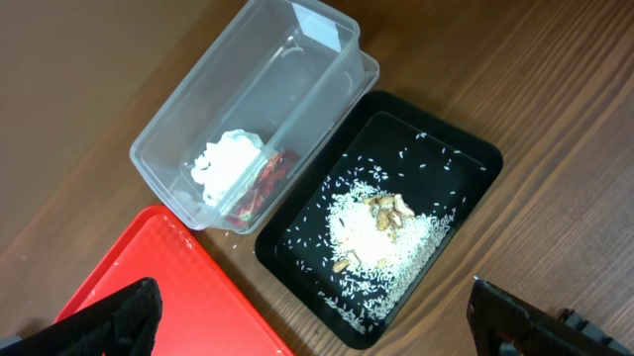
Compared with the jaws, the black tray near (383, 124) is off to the right.
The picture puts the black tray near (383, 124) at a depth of 43.5 centimeters.
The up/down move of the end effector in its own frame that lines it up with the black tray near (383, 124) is 4.4 centimeters down.
